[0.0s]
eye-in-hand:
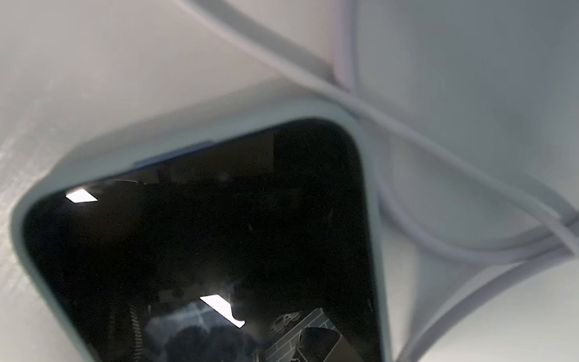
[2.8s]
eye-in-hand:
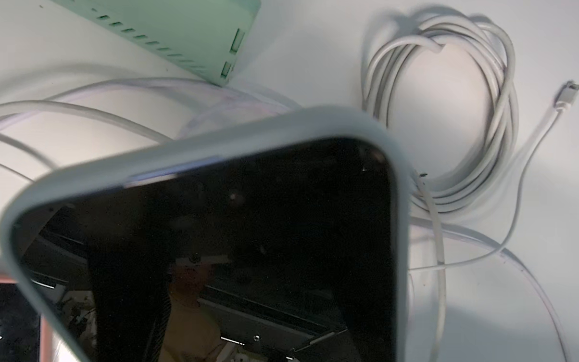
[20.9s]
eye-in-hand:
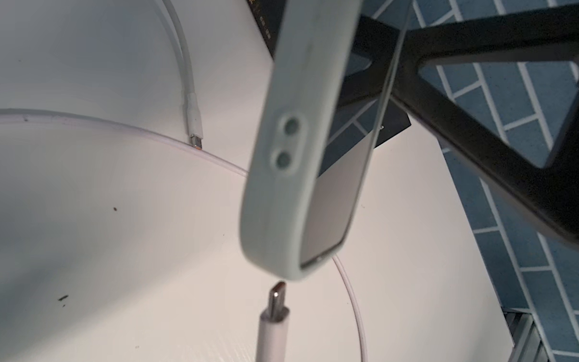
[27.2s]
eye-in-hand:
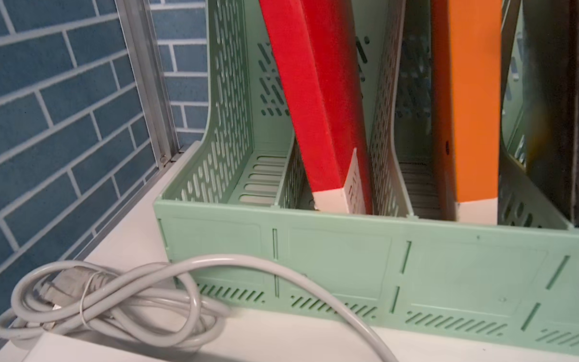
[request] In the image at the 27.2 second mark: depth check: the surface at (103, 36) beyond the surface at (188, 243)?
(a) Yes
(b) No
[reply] a
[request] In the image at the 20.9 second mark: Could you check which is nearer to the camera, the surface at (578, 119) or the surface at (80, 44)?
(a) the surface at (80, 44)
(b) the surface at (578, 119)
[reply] b
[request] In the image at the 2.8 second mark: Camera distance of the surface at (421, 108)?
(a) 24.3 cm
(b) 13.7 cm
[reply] a
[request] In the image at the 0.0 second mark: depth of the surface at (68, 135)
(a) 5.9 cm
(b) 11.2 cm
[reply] a
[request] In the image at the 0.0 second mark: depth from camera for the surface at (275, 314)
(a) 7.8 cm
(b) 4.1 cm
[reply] a
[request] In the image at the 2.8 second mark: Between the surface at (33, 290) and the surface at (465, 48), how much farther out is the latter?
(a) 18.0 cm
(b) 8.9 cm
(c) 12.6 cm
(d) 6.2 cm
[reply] a
